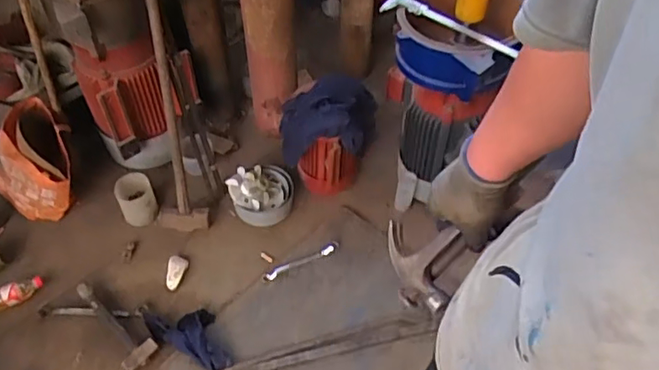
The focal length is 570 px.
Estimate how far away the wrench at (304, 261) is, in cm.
165.5
